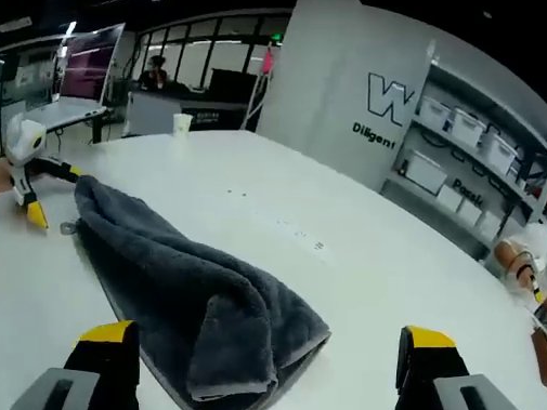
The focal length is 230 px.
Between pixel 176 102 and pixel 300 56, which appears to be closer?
pixel 176 102

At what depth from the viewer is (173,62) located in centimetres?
390.6

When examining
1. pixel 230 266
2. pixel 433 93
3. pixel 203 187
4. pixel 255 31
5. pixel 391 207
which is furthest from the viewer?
pixel 255 31

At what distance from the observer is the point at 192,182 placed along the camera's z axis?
501mm

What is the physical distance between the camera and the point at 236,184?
0.550 m

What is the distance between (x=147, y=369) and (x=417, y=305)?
17.48 inches

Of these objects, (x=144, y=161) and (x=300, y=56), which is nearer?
(x=144, y=161)

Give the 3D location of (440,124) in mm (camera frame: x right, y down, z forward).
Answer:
(1425, -716, 1494)

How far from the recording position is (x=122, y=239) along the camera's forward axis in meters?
0.194

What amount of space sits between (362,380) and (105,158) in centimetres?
71.8

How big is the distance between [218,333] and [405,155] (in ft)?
7.850

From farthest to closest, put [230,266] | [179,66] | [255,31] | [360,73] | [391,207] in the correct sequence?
[179,66], [255,31], [360,73], [391,207], [230,266]

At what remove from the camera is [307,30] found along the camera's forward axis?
2.090 meters

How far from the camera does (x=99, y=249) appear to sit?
242mm

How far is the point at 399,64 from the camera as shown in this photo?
1.839m

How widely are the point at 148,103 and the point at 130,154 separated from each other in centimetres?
199.4

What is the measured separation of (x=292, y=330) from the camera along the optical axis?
18.9 cm

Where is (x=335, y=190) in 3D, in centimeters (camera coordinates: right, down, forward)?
(19.9, -4.7, 72.4)

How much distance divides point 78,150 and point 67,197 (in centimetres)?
29.1

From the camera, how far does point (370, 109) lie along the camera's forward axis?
7.129 ft

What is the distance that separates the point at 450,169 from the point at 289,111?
189.9 cm

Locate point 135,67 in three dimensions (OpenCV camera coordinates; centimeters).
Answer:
(-334.7, -357.3, 423.3)

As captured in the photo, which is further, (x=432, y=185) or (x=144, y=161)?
(x=432, y=185)
